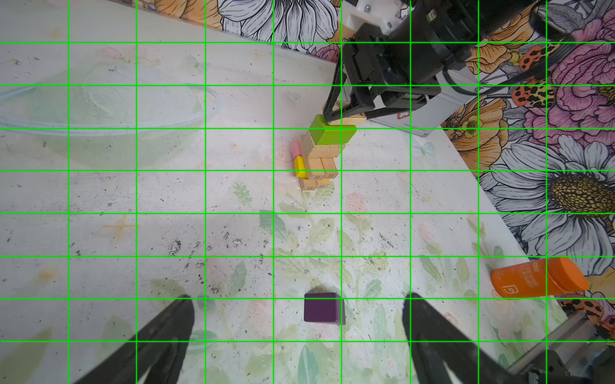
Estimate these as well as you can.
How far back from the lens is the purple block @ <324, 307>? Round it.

Roughly 10 inches from the viewpoint.

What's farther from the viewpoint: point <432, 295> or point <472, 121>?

I'd go with point <472, 121>.

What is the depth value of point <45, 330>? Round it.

It's about 7 inches away.

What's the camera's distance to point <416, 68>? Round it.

It's roughly 8 inches from the lens.

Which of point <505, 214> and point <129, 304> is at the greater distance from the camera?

Point <505, 214> is more distant.

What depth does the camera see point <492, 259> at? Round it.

Its depth is about 18 inches.

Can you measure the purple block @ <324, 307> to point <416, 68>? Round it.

Close to 10 inches.

